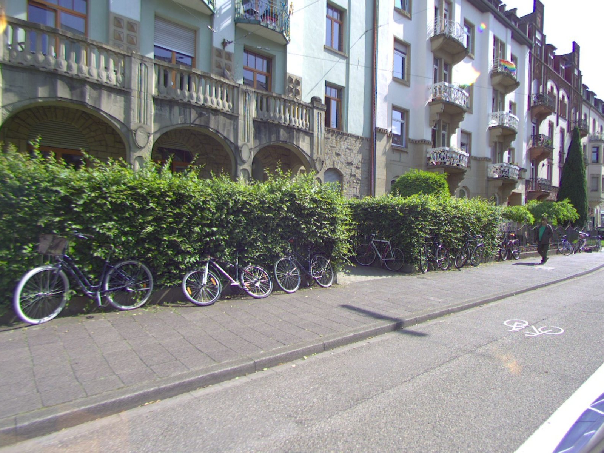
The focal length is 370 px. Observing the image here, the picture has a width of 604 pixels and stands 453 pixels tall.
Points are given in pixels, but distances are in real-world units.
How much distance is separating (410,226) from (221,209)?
19.6 ft

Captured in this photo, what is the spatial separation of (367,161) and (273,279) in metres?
12.2

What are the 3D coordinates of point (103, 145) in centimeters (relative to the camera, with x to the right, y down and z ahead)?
(-547, -216, 1026)

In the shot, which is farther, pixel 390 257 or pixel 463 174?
pixel 463 174

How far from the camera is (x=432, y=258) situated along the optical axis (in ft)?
36.3

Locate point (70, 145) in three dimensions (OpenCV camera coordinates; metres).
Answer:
(-6.21, -2.08, 9.95)

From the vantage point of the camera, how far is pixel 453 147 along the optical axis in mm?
23758

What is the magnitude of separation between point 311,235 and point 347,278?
1.73 meters

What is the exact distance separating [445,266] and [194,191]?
8.23 m

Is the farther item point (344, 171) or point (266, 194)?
point (344, 171)

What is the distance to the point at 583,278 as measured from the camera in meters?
11.0

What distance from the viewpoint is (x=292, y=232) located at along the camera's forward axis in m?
7.65

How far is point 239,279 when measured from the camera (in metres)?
6.65

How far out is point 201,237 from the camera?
254 inches

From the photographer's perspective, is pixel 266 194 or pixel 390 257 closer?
pixel 266 194

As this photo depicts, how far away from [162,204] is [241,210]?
1.49 meters

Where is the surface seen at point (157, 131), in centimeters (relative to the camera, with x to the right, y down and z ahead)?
(-381, -239, 979)

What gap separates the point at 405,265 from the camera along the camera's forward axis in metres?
10.6

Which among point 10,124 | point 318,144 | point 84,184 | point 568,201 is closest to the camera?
point 84,184

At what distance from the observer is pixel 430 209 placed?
10.9m

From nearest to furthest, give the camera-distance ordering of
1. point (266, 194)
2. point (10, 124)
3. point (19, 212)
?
point (19, 212) → point (266, 194) → point (10, 124)

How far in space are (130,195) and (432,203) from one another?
331 inches

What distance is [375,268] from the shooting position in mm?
10782
